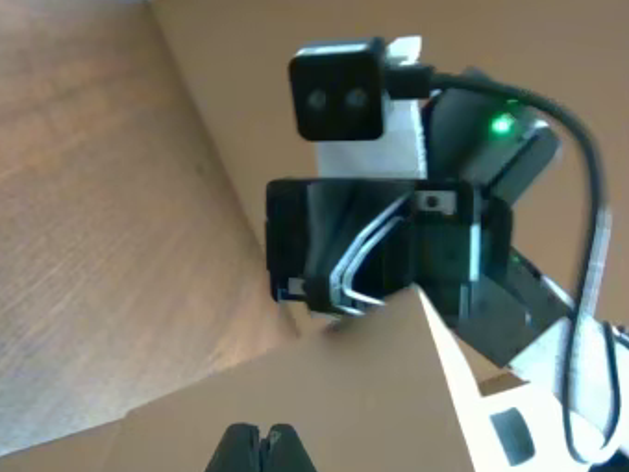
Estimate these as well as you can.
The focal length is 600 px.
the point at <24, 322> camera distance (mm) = 360
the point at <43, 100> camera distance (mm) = 475
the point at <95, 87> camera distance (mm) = 582
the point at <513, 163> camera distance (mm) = 344
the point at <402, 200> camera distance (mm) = 260
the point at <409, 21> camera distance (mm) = 857
